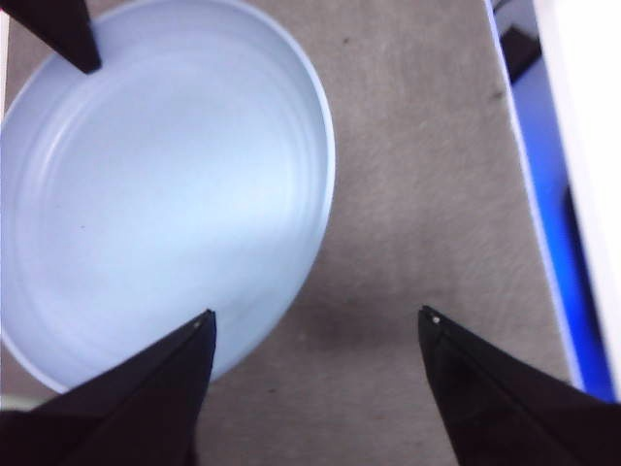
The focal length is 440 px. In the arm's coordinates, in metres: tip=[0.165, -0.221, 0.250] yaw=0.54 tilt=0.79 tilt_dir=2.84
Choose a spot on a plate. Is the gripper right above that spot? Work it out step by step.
Plate: pixel (169, 174)
Going straight down, the gripper lands at: (498, 321)
Gap right in the picture ≈ -0.113 m
Gap up in the picture ≈ 0.077 m
Picture right, in the arm's axes = (cos(yaw), sin(yaw)) = (cos(0.54), sin(0.54)) = (0.858, 0.514)
Picture up, in the arm's axes = (-sin(yaw), cos(yaw)) = (-0.514, 0.858)
Move = gap right × picture right + gap up × picture up = -0.113 × (0.858, 0.514) + 0.077 × (-0.514, 0.858) = (-0.137, 0.008) m
Goal = tip + move = (0.165, -0.221) + (-0.137, 0.008) = (0.028, -0.213) m
Distance to move = √((-0.137)² + 0.008²) = 0.137 m
Lined up (within 0.02 m)? 0.137 ≥ 0.02, so no
